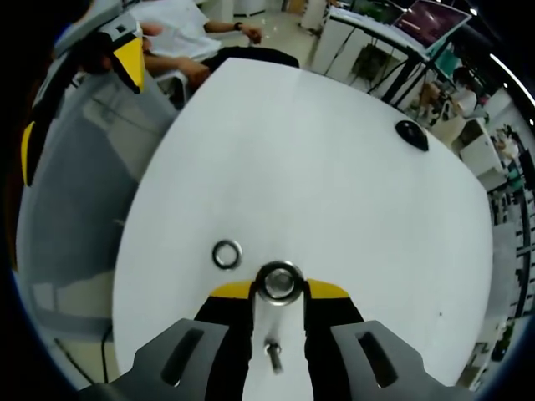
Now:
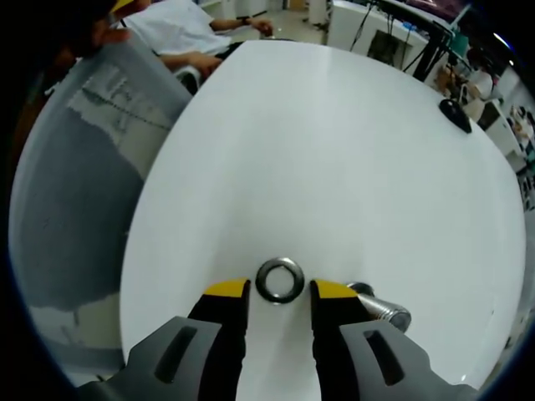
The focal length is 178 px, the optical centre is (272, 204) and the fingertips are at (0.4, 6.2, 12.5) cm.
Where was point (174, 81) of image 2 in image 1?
[165, 100]
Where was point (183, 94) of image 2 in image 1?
[171, 112]
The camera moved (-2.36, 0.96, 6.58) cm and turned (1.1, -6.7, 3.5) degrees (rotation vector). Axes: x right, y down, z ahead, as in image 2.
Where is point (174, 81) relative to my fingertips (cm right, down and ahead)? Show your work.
In image 1: (165, 100)
Lens distortion: too large to triangulate
Estimated depth ≈ 16.5 cm
Right of the camera ≈ -13.0 cm
Down from the camera ≈ -16.2 cm
From the fingertips = (right, down, depth) − fingertips = (-13.0, -16.2, 16.5) − (0.4, 6.2, 12.5) = (-13.4, -22.4, 4.0) cm
Would the fingertips close on that exact spot? no
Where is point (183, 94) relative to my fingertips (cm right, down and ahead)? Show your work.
In image 1: (171, 112)
Lens distortion: too large to triangulate
Estimated depth ≈ 18.5 cm
Right of the camera ≈ -12.2 cm
Down from the camera ≈ -14.9 cm
From the fingertips = (right, down, depth) − fingertips = (-12.2, -14.9, 18.5) − (0.4, 6.2, 12.5) = (-12.6, -21.1, 6.0) cm
Would the fingertips close on that exact spot? no
